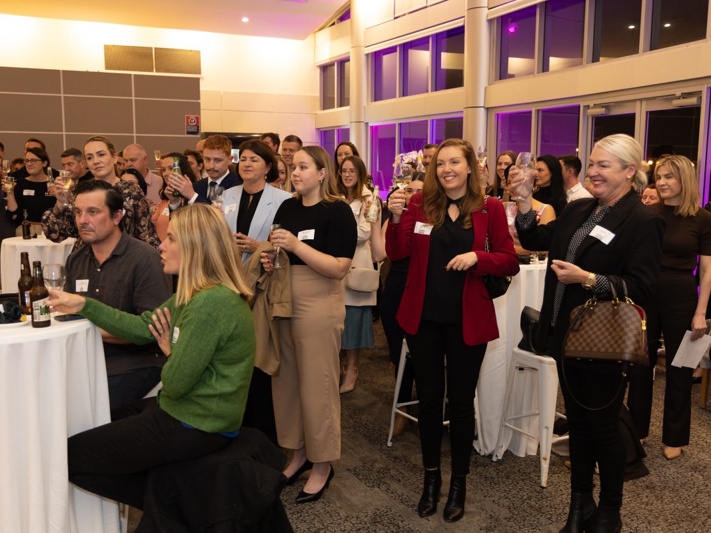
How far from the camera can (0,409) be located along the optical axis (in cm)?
206

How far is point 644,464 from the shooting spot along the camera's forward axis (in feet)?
11.3

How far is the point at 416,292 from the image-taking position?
2.76 meters

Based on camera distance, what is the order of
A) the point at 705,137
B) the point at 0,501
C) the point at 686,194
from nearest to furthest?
1. the point at 0,501
2. the point at 686,194
3. the point at 705,137

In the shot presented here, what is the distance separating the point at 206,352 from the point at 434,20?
10368 millimetres

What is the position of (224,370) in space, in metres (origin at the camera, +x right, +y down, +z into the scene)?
(-0.46, 0.37, 2.19)

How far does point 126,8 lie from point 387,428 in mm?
10556

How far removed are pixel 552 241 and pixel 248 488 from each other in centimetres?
157

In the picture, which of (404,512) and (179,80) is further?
(179,80)

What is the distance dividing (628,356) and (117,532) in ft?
6.80

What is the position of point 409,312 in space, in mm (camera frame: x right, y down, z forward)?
(241, 204, 2786)

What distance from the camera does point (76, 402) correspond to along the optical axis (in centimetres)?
228

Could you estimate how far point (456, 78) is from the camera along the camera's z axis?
1122 centimetres

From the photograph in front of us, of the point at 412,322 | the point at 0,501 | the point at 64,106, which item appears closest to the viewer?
the point at 0,501

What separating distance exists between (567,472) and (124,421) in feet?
7.55

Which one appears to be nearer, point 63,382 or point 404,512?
point 63,382

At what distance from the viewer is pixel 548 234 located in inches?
110

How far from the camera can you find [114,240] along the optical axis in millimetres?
2750

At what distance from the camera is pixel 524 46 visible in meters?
9.39

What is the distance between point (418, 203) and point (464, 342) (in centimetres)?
68

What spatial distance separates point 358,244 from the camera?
453 centimetres

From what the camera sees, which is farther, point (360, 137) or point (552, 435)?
point (360, 137)

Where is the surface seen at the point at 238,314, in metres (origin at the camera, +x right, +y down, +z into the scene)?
(-0.41, 0.17, 2.20)
